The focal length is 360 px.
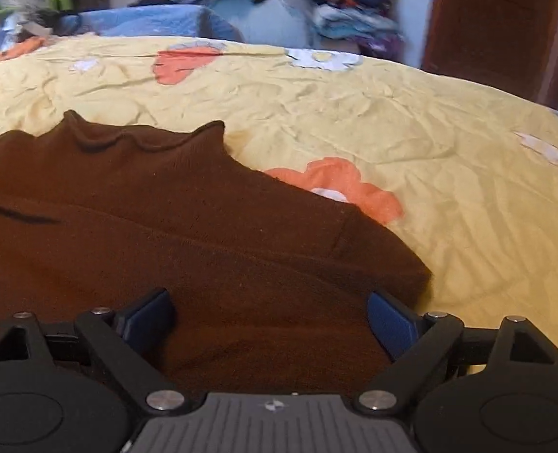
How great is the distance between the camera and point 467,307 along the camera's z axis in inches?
6.37

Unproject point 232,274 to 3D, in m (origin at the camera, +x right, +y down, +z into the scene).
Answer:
(-0.021, 0.022, 0.163)

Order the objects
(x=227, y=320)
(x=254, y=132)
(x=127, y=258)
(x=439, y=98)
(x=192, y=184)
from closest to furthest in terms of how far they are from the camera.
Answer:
(x=227, y=320)
(x=127, y=258)
(x=192, y=184)
(x=254, y=132)
(x=439, y=98)

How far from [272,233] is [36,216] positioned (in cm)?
14.8

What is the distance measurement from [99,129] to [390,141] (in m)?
0.24

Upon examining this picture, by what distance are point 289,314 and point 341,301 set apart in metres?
0.02

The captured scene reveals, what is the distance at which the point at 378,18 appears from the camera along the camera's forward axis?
5.260 feet

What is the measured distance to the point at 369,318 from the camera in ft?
0.43

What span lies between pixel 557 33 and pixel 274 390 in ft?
8.64

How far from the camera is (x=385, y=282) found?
0.16m

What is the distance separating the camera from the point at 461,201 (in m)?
0.23

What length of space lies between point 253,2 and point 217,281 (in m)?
1.77

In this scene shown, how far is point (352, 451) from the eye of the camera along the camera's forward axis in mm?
45

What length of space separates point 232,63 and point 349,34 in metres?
1.52

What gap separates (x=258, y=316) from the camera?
146 millimetres

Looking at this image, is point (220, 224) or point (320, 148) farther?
point (320, 148)

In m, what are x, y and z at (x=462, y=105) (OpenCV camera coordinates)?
(0.208, -0.134, 0.353)

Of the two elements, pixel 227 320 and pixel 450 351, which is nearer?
pixel 450 351

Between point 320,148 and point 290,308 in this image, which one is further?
point 320,148

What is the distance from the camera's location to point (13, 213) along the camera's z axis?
0.19 meters

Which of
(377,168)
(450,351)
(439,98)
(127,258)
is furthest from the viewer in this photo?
(439,98)

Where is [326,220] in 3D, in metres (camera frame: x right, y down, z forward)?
(0.025, -0.003, 0.190)

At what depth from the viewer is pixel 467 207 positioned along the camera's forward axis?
221 mm
